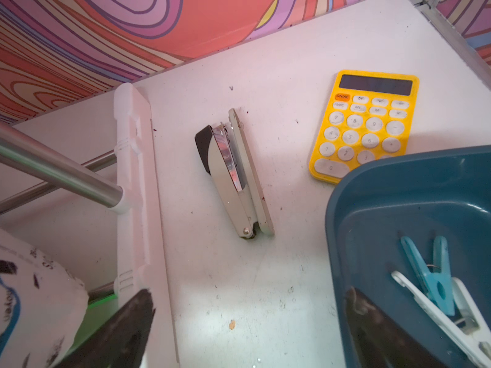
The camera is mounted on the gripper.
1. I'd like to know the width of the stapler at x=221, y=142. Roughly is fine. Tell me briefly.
Looks like 5 cm.
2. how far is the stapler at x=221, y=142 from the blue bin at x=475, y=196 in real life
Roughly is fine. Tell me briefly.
Close to 25 cm.
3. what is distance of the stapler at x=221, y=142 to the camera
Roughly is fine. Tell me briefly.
Approximately 25 cm.
